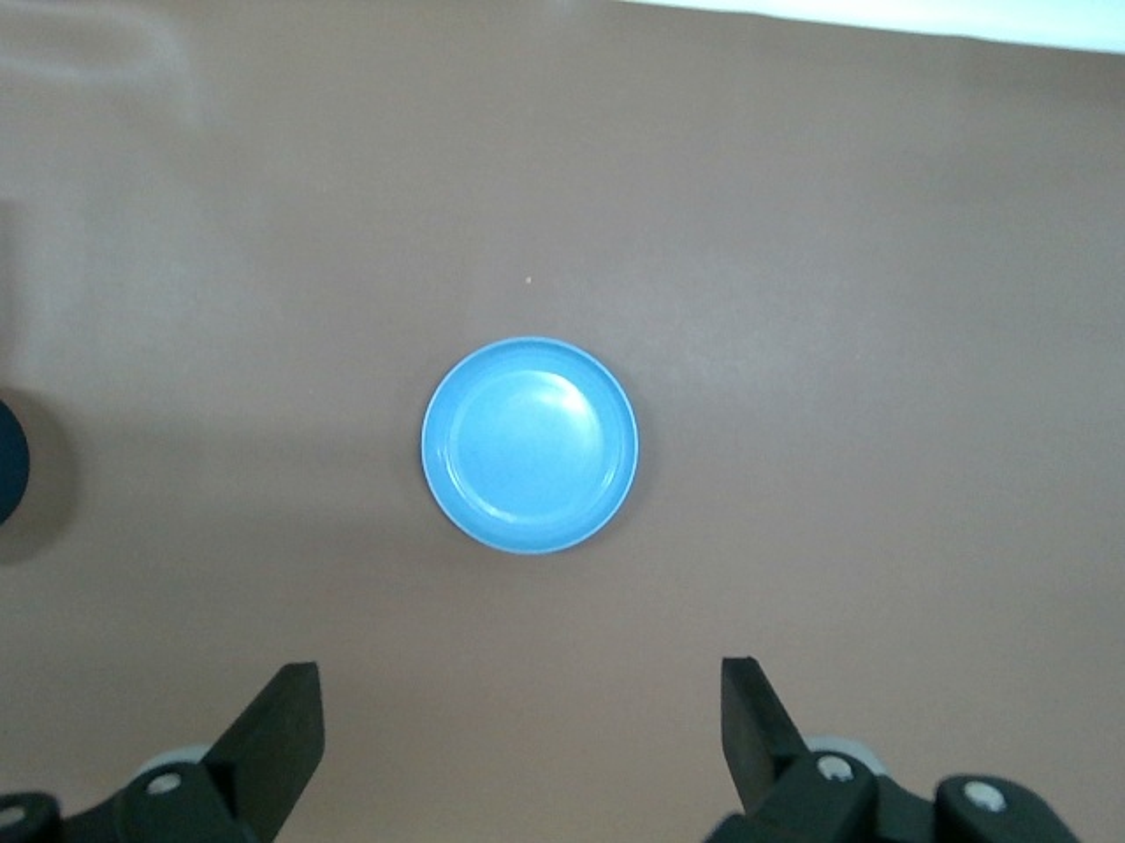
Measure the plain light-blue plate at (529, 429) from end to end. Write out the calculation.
Physical size ≈ 19.8 cm
Endpoints: (422, 445), (637, 445)
Apparent size = 637 - 422 = 215 px
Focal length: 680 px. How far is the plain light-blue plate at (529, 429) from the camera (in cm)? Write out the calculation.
Distance from the camera = focal length · physical size / apparent size = 680 · 19.8 / 215 = 62.6 cm
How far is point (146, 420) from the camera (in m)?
0.66
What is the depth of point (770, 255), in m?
0.63
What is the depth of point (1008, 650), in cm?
64.6
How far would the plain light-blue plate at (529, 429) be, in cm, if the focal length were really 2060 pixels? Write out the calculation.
Distance from the camera = focal length · physical size / apparent size = 2060 · 19.8 / 215 = 189.7 cm
